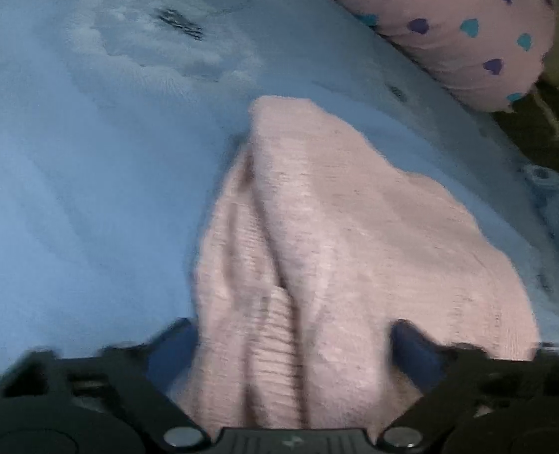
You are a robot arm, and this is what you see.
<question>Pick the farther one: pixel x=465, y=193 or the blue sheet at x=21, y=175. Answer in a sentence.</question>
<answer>Between pixel x=465, y=193 and the blue sheet at x=21, y=175, the more distant from the lens is pixel x=465, y=193.</answer>
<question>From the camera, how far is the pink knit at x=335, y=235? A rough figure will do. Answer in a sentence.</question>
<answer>In this image, the depth of the pink knit at x=335, y=235 is roughly 158mm.</answer>
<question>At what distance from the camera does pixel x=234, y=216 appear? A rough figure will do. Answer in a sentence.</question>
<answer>Seen from the camera, pixel x=234, y=216 lies at a depth of 176mm.</answer>
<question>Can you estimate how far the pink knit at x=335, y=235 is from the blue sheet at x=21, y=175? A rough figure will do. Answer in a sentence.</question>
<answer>A string stretched from the blue sheet at x=21, y=175 to the pink knit at x=335, y=235 would measure 145mm.</answer>
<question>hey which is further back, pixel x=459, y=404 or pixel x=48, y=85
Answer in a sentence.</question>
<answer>Between pixel x=48, y=85 and pixel x=459, y=404, the one that lies farther from the camera is pixel x=48, y=85.</answer>
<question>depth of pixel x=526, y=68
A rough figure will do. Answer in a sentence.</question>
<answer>Pixel x=526, y=68 appears at a camera distance of 614mm.</answer>
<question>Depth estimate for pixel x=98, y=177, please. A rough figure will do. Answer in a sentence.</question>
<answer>Pixel x=98, y=177 is at a depth of 163mm.</answer>
